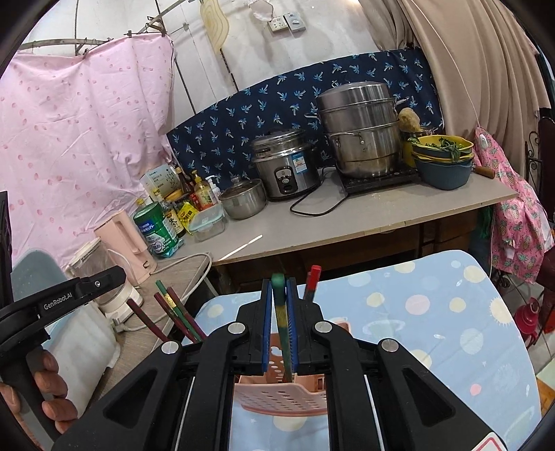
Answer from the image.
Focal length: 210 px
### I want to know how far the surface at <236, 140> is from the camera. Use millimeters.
1024 millimeters

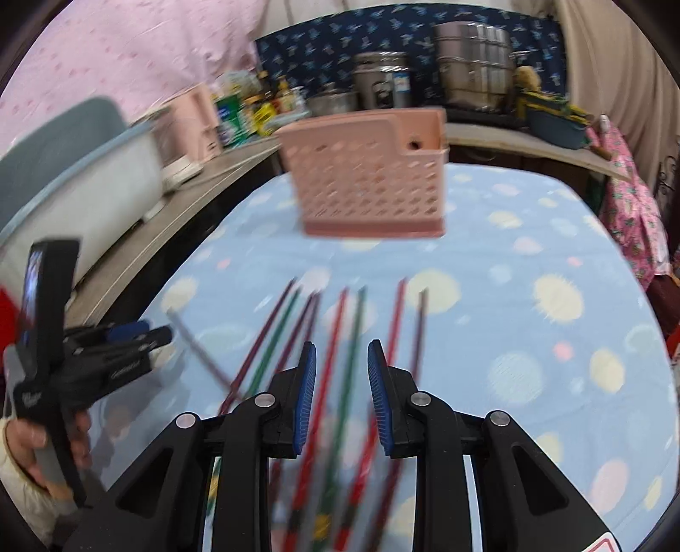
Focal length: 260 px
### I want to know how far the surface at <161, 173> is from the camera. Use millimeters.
387 millimeters

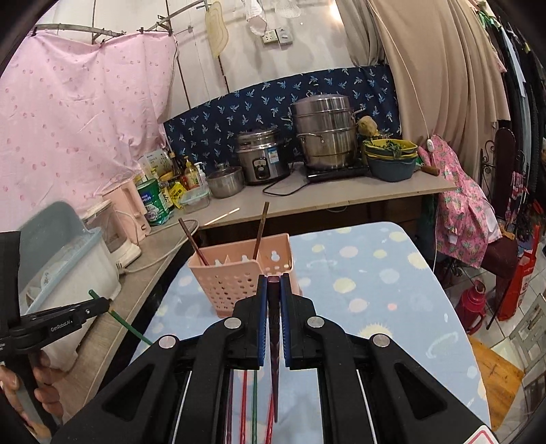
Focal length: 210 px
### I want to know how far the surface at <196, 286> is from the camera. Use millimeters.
535 millimeters

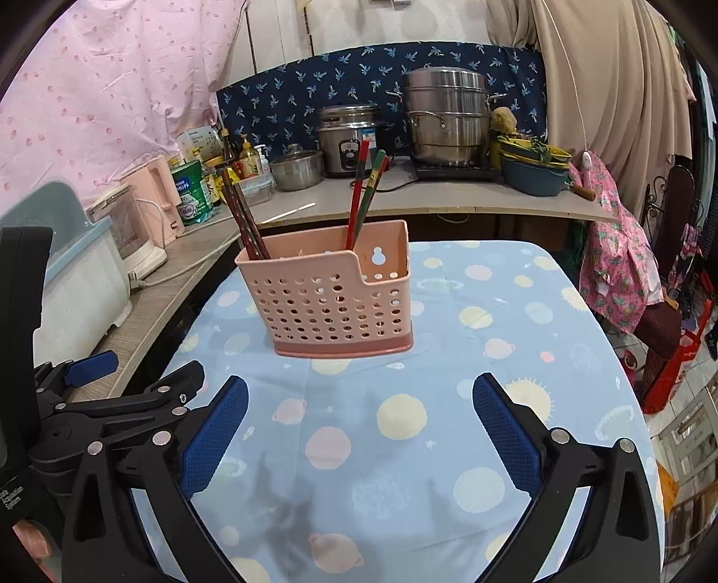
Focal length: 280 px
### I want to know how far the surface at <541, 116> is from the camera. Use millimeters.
748 millimeters

